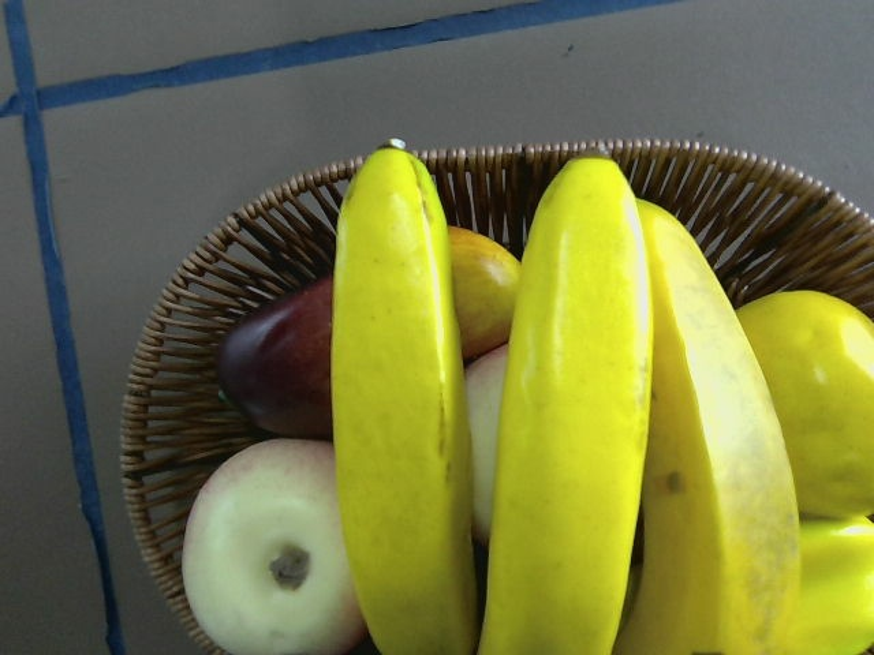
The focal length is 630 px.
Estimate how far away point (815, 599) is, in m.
0.204
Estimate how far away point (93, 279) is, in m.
0.292
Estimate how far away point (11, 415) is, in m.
0.301
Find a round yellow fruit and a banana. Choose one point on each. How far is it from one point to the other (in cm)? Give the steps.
Round yellow fruit: pixel (811, 340), depth ~ 19.8 cm
Banana: pixel (402, 435), depth ~ 17.7 cm
Offset in the image plane ~ 13.0 cm
Depth offset = 19.8 - 17.7 = 2.1 cm
Distance = sqrt(offset in the image plane**2 + depth offset**2) = sqrt(13.0**2 + 2.1**2) = 13.2 cm
